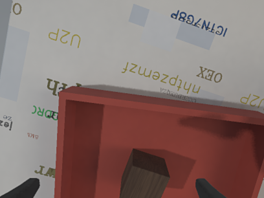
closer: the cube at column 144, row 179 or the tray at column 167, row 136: The cube
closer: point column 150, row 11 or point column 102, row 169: Point column 150, row 11
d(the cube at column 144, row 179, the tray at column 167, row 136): 6 centimetres
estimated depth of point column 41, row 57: 23 centimetres
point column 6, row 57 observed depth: 23 centimetres
